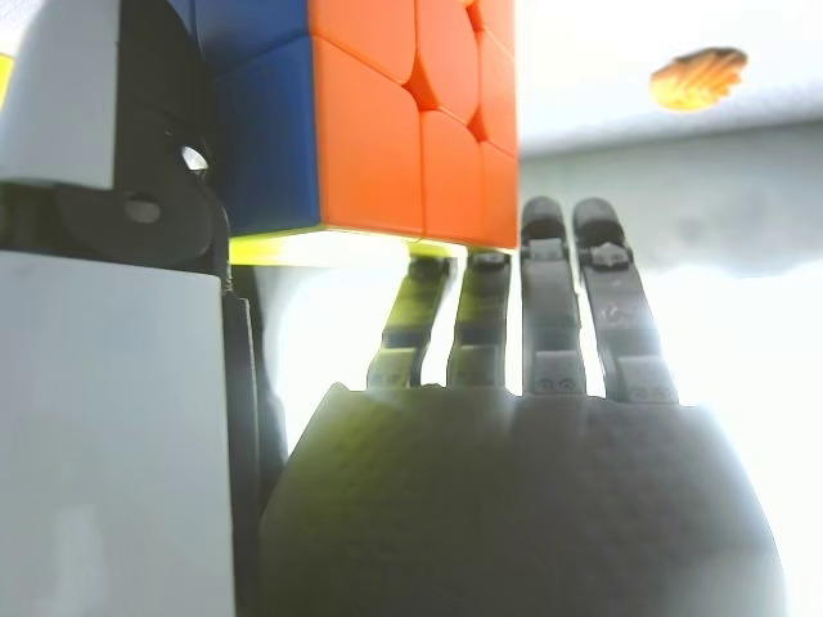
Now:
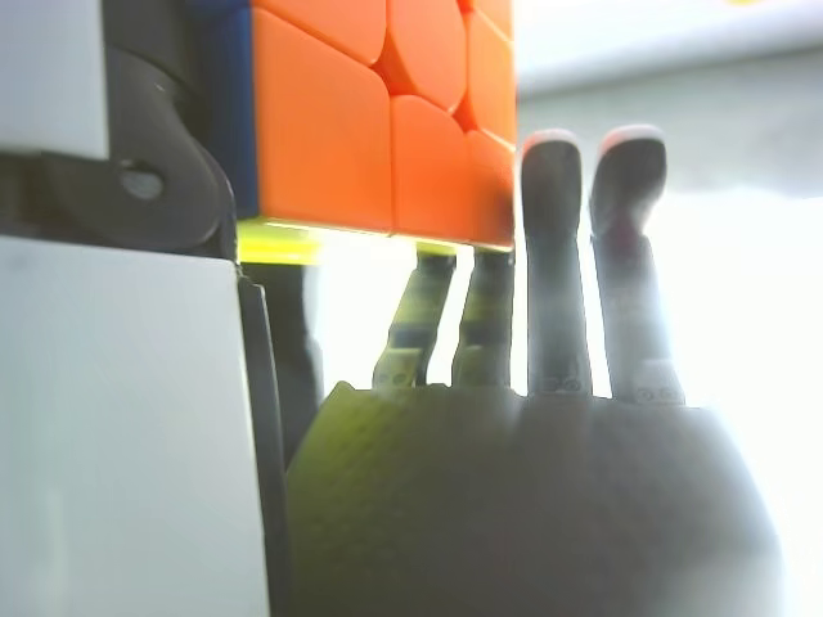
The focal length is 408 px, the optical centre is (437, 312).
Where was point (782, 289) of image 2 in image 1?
[735, 369]
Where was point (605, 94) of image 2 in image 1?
[563, 168]
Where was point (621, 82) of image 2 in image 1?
[579, 158]
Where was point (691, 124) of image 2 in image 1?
[645, 204]
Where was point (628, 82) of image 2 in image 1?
[585, 159]
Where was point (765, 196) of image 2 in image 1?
[717, 278]
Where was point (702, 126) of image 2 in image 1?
[656, 207]
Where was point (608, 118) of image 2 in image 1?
[567, 193]
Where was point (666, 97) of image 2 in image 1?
[622, 176]
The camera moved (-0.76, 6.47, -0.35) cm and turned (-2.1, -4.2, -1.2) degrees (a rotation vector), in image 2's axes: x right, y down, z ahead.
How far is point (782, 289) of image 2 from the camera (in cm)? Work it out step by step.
In image 1: (735, 369)
Lens distortion: too large to triangulate
Depth ≈ 34.1 cm
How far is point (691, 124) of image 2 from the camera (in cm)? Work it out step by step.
In image 1: (645, 204)
Lens distortion: too large to triangulate
Depth ≈ 37.8 cm
